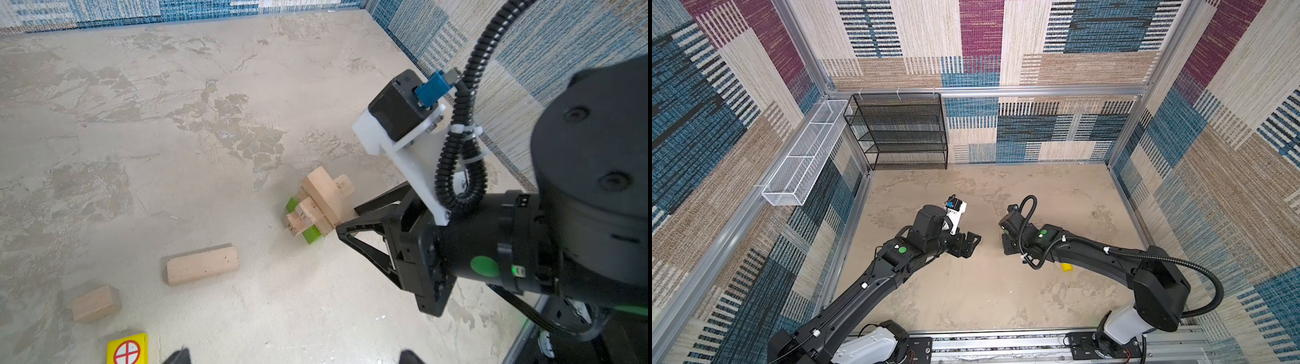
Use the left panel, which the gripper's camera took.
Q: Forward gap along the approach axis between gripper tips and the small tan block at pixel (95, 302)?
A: 10.4 centimeters
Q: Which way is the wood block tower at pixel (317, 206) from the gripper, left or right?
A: right
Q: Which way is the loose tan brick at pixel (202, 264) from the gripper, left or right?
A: left
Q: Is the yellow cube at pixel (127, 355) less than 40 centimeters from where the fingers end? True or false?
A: true
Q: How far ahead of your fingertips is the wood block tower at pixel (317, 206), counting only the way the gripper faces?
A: 17.5 centimeters
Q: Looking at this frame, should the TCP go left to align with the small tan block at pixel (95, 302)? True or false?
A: true
